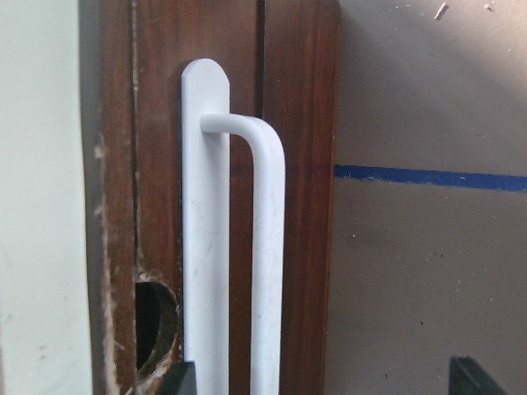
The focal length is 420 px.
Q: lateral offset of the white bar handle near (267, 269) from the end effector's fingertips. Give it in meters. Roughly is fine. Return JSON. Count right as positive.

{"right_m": -0.02}

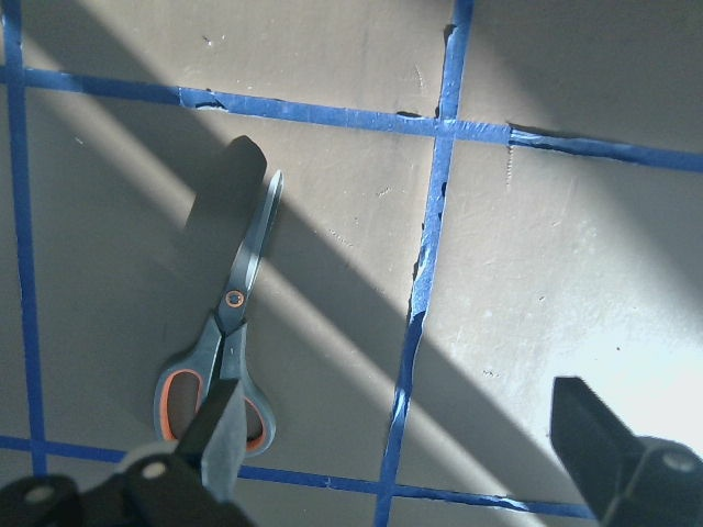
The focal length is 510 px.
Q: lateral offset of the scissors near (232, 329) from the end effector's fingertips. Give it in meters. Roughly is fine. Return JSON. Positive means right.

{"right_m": -0.09}

